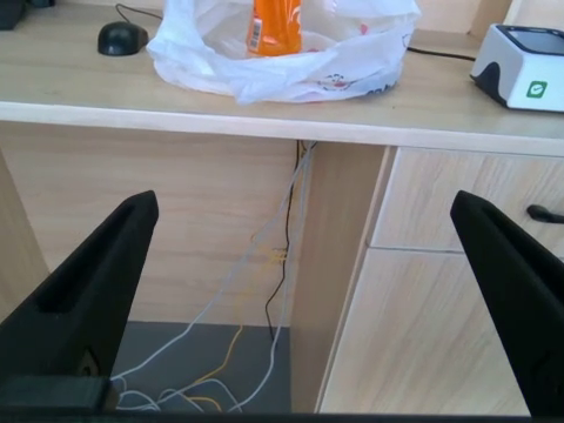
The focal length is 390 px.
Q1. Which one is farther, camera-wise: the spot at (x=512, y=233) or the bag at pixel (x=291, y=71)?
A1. the bag at pixel (x=291, y=71)

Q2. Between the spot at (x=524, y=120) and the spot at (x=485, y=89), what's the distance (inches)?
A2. About 2.7 inches, straight-line.

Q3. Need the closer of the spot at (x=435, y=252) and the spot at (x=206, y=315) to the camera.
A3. Going with the spot at (x=435, y=252).

